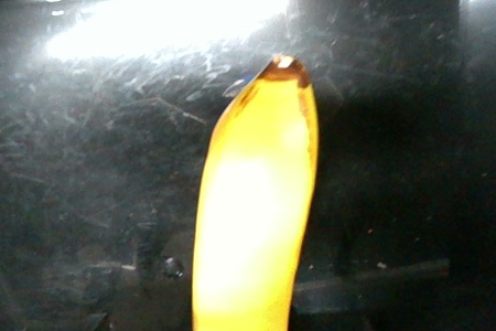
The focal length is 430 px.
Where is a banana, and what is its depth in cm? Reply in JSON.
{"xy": [251, 256], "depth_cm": 13.2}
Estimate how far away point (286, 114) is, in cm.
12.4
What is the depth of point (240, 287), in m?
0.135
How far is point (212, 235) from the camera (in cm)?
13.1
